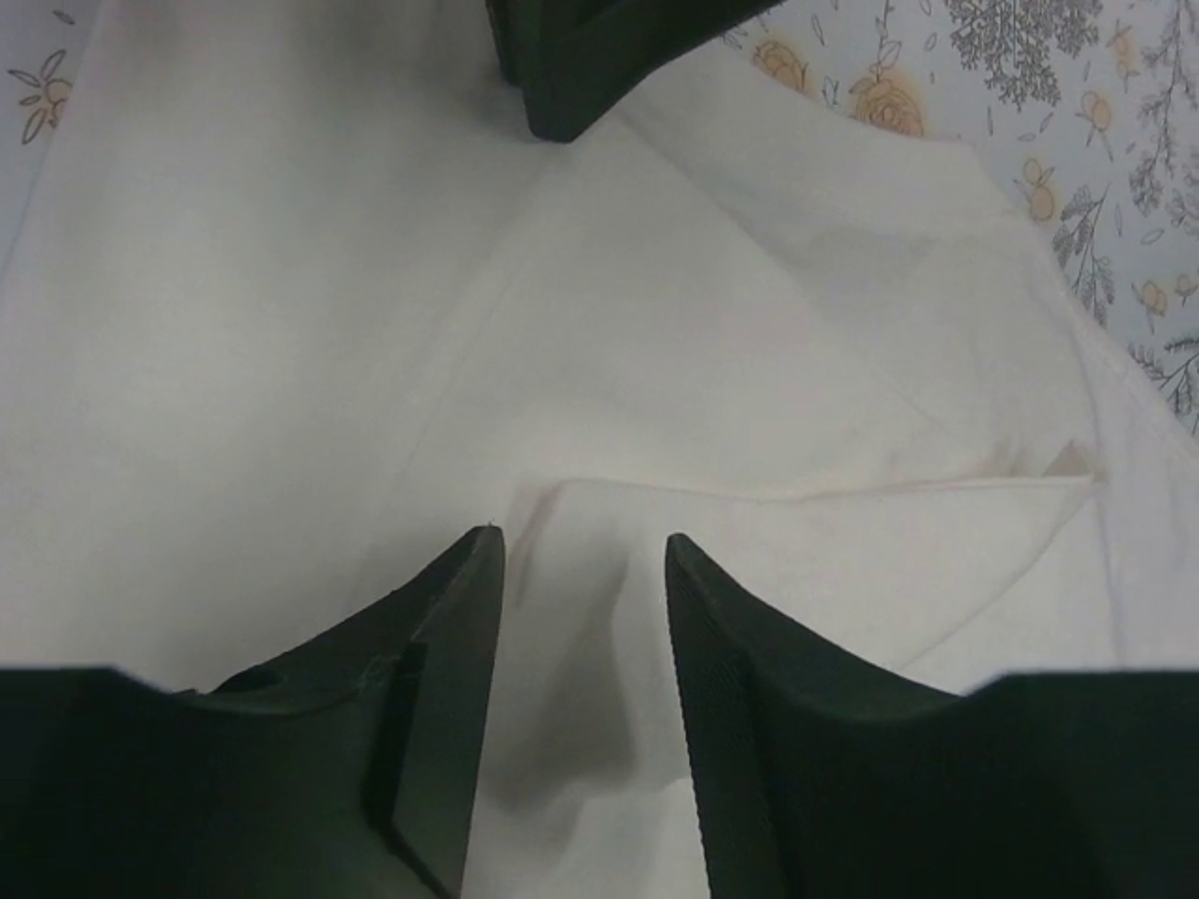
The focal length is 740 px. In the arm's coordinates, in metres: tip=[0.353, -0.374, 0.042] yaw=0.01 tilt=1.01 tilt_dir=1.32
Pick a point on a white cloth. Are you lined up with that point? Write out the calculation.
White cloth: at (330, 323)
Going straight down, the gripper lands at: (546, 541)
Offset right in the image ≈ -0.049 m
Offset up in the image ≈ 0.046 m
Image right, in the arm's axes = (cos(yaw), sin(yaw)) = (cos(0.01), sin(0.01)) = (1.000, 0.010)
Image up, in the arm's axes = (-sin(yaw), cos(yaw)) = (-0.010, 1.000)
Move = offset right × image right + offset up × image up = -0.049 × (1.000, 0.010) + 0.046 × (-0.010, 1.000) = (-0.049, 0.046) m
Goal = tip + move = (0.353, -0.374) + (-0.049, 0.046) = (0.304, -0.328) m
Distance to move = √((-0.049)² + 0.046²) = 0.067 m
Lined up (within 0.02 m)? 0.067 ≥ 0.02, so no
